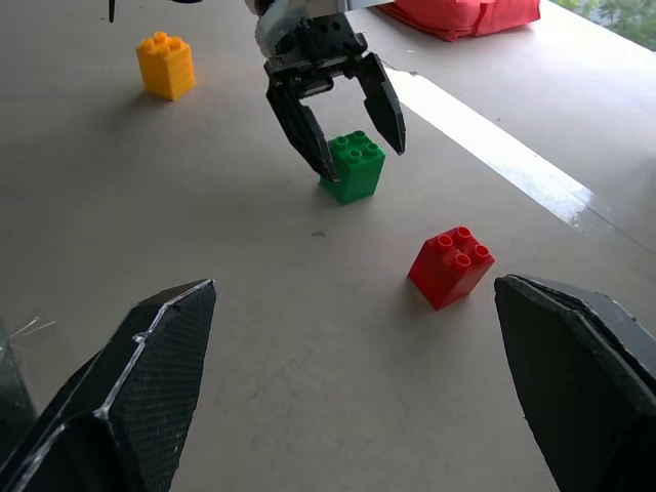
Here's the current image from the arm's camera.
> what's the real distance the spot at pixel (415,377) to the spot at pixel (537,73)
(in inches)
16.5
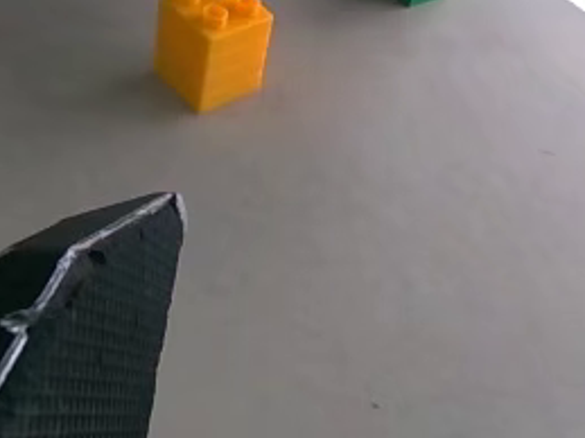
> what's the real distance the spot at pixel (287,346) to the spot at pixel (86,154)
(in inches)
4.0
